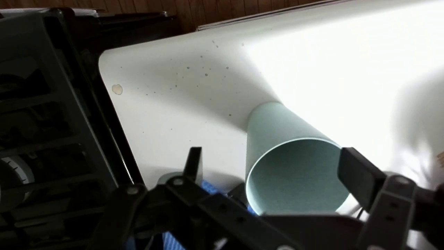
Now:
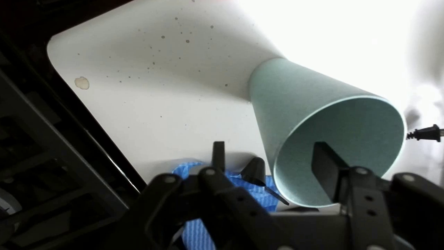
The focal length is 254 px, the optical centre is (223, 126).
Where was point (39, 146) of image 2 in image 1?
[70, 131]
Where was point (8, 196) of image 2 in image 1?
[30, 168]
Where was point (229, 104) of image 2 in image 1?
[230, 132]
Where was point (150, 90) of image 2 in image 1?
[168, 106]
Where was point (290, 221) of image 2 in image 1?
on the gripper
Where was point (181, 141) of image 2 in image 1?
[183, 154]
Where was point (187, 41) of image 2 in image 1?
[206, 74]
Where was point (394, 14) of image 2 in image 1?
[378, 87]
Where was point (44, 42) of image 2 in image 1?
[97, 53]
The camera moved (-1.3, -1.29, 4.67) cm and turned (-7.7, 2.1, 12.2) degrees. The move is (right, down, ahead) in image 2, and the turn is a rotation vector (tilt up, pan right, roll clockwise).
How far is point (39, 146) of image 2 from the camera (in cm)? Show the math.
Same point in image 1: (70, 131)
Lens distortion: small
With the camera's turn undone = (70, 131) rotated by (7.7, -2.1, -12.2) degrees = (58, 131)
Disparity in x = 58 - 39 = 19 px
Pixels from centre = 58 - 223 = -165 px
Depth = (focal length * move right - pixels from centre * move ahead) / disparity = (254 * (-1.3) - (-165) * 4.67) / 19 = (-330.2 - (-770.55)) / 19 = 440.35 / 19 = 23.2 cm
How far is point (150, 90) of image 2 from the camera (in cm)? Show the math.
Same point in image 1: (168, 106)
Lens distortion: small
With the camera's turn undone = (168, 106) rotated by (7.7, -2.1, -12.2) degrees = (150, 85)
Disparity in y = 85 - 90 = -5 px, too small to triangulate
Depth by eye ~ 24.4 cm
